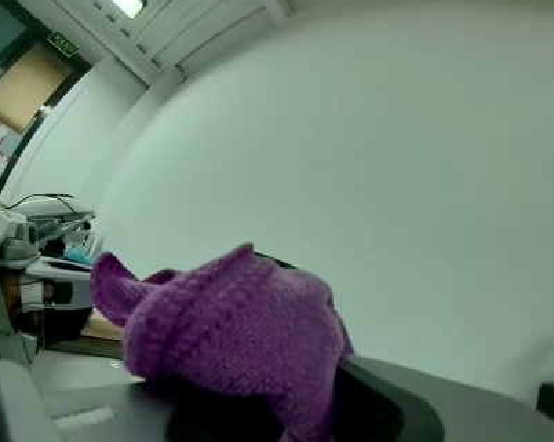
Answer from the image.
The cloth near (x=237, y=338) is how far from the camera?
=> About 6.5cm.
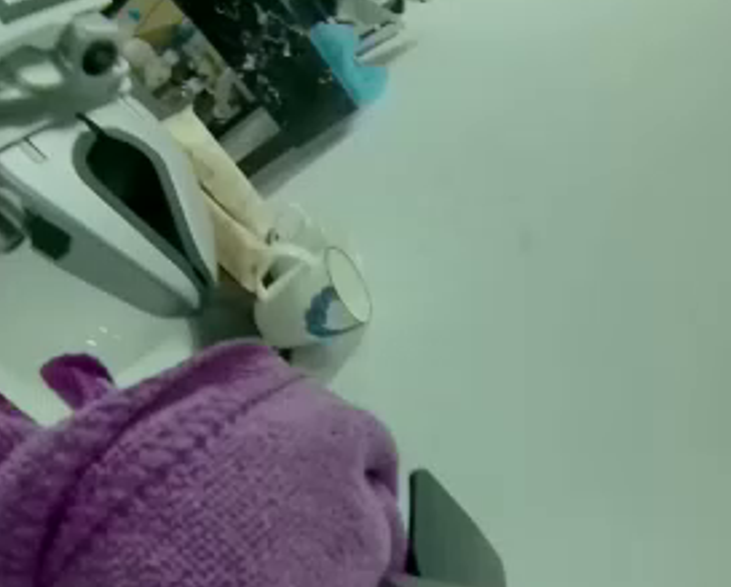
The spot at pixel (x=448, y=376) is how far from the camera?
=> About 29.0cm.
